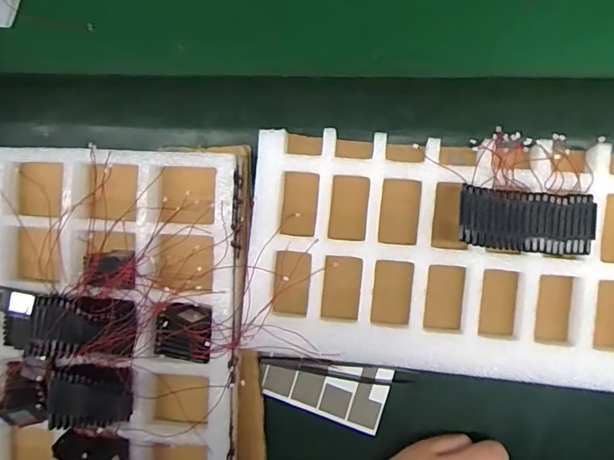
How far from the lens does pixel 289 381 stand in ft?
1.174

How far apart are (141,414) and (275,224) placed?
0.165 metres

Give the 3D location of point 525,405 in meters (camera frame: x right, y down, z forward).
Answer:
(0.149, 0.120, 0.329)

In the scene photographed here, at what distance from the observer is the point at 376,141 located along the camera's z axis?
32.5 cm

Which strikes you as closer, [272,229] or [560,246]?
[560,246]

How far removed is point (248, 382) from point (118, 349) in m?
0.095

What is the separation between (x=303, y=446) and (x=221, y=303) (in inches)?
4.93

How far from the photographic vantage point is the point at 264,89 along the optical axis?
1.159 feet

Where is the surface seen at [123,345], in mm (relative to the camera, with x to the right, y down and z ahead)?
(-129, 81, 339)

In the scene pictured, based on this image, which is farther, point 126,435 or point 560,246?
point 126,435

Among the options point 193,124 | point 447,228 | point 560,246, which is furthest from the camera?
point 193,124

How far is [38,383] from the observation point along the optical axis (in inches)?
13.29

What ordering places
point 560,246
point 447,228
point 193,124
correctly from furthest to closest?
1. point 193,124
2. point 447,228
3. point 560,246

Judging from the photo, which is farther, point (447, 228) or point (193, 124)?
point (193, 124)

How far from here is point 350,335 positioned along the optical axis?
1.076 ft

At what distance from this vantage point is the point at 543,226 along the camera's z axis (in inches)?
11.52

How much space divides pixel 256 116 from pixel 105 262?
14.9 cm

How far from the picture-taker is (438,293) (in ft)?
1.074

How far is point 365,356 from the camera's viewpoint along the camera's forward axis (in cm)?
32.8

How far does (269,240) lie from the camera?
33.1 centimetres

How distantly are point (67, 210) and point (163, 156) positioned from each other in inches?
3.04

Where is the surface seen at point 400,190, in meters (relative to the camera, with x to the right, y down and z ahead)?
(0.066, -0.028, 0.341)

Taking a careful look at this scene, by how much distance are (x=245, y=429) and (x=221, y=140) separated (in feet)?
0.708
